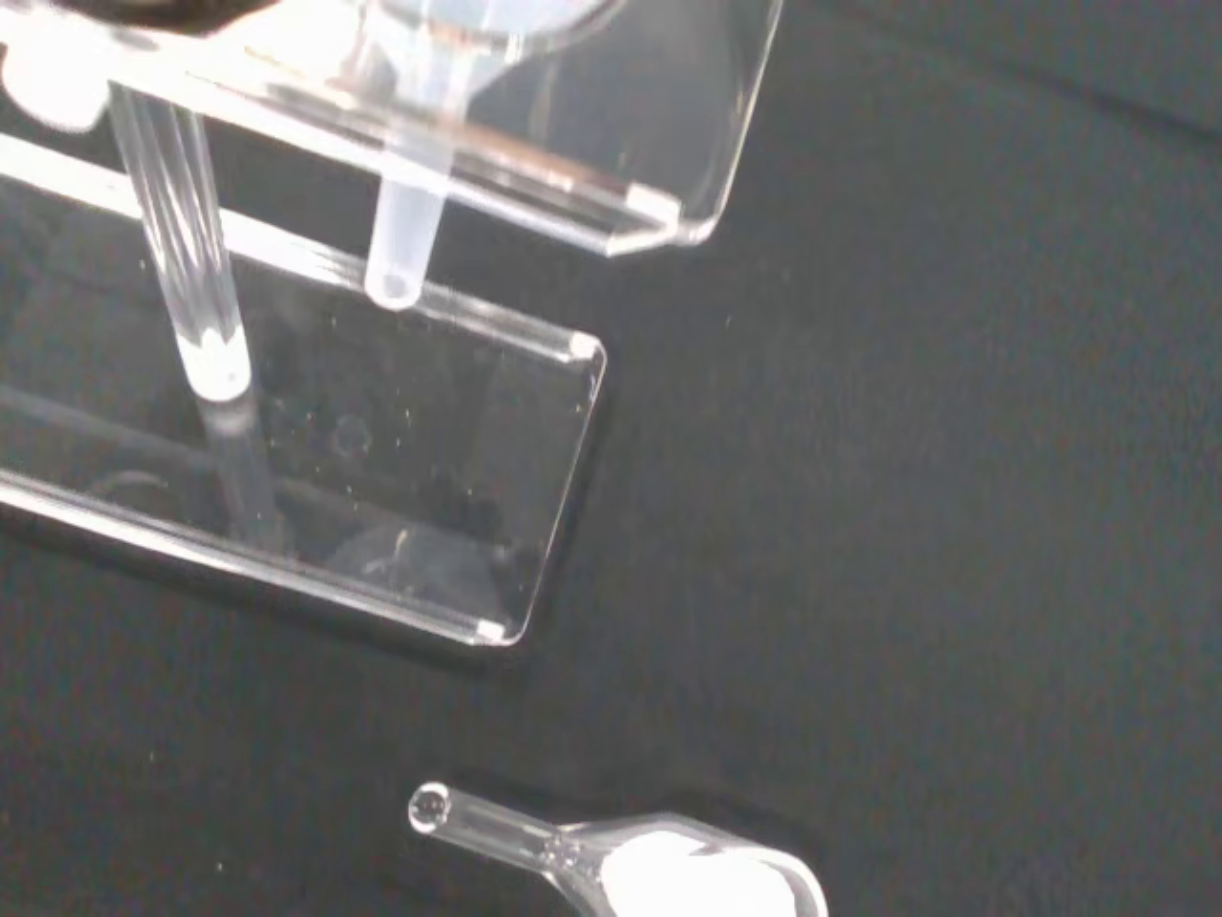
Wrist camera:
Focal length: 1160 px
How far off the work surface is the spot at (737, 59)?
Its height is 18.7 cm.
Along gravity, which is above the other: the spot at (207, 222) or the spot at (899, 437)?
It's the spot at (207, 222).
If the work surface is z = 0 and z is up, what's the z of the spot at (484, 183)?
It's 18.0 cm up.
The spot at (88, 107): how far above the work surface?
Its height is 15.0 cm.
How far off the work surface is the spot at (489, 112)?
It's 18.4 cm up.
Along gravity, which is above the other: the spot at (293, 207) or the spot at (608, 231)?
It's the spot at (608, 231).
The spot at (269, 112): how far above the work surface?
It's 17.9 cm up.
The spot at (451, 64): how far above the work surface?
Its height is 18.4 cm.
